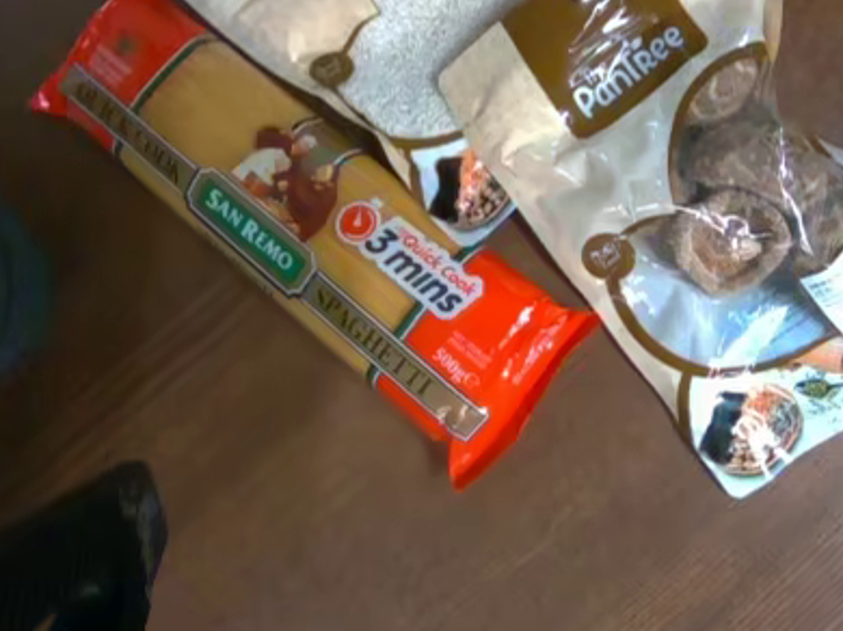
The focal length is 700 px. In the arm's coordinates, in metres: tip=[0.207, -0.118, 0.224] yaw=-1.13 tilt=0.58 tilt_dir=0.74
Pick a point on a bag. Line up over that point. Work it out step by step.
Bag: pixel (787, 275)
Spot straight below the gripper: (610, 380)
Error right in the picture ≈ 0.077 m
Error up in the picture ≈ 0.046 m
Picture right, in the arm's axes = (cos(yaw), sin(yaw)) = (cos(-1.13), sin(-1.13)) = (0.427, -0.904)
Picture up, in the arm's axes = (-sin(yaw), cos(yaw)) = (0.904, 0.427)
Move = error right · picture right + error up · picture up = 0.077 · (0.427, -0.904) + 0.046 · (0.904, 0.427) = (0.074, -0.050) m
New position = tip + move = (0.207, -0.118) + (0.074, -0.050) = (0.281, -0.168) m
Distance to move = √(0.074² + (-0.050)²) = 0.089 m
Lined up already (within 0.02 m)? 0.089 ≥ 0.02, so no
